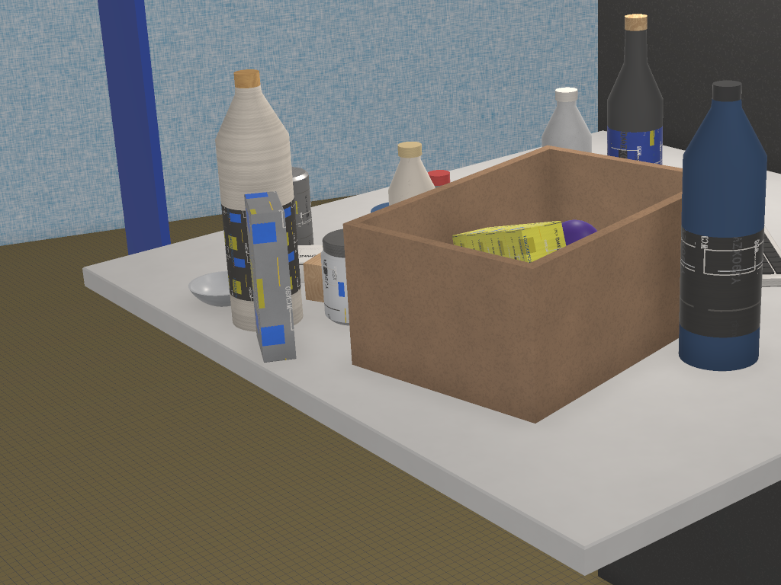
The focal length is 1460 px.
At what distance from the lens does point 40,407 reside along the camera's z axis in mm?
3799

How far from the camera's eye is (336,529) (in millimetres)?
3137

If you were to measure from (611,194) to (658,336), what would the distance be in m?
0.23

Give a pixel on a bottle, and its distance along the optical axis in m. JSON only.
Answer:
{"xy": [253, 171], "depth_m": 1.704}

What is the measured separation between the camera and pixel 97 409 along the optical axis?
3.77 meters

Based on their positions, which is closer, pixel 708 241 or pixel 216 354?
pixel 708 241

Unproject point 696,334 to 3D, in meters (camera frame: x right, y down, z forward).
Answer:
(0.336, 0.046, 1.600)

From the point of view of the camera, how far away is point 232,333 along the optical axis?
1.78 metres

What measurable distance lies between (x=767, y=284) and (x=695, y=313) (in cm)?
27.5

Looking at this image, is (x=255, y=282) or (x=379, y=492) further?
(x=379, y=492)

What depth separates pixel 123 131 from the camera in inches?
172.16

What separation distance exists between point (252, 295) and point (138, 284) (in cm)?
26.1

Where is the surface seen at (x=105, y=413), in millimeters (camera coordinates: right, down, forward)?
(-731, 312, 3744)

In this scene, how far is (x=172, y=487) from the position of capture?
11.009 feet

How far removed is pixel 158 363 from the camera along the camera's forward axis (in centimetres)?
403.3

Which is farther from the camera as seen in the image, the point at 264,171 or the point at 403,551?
the point at 403,551

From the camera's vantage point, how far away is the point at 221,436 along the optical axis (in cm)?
359.1

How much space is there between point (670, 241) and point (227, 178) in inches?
20.40
